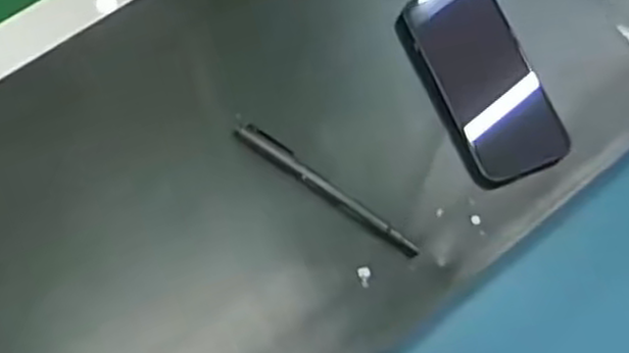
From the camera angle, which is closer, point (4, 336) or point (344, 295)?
point (344, 295)

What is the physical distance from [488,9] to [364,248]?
20.0cm

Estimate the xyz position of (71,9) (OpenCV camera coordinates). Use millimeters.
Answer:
(-176, -121, 562)

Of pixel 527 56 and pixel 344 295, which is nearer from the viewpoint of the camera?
pixel 344 295

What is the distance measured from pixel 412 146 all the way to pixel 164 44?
0.624ft

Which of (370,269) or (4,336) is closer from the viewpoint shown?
(370,269)

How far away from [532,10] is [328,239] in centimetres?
22.5

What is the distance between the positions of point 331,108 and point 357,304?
0.144 m

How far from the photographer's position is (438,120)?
574mm

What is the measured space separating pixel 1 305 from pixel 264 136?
0.245 meters

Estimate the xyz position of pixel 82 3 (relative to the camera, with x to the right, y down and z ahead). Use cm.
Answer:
(-16.9, -12.6, 56.4)

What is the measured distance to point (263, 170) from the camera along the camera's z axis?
544mm

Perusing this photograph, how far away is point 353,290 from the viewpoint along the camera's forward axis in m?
0.530

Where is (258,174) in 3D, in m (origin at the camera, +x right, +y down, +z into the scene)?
(-0.039, -0.001, 0.545)

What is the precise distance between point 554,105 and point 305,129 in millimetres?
182

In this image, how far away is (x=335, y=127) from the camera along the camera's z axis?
0.566m

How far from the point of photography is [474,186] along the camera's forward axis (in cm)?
56.4

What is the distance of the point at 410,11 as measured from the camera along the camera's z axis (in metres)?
0.577

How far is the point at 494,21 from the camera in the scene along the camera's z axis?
58.5 centimetres

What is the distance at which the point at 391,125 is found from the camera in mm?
574

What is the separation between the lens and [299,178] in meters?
0.541
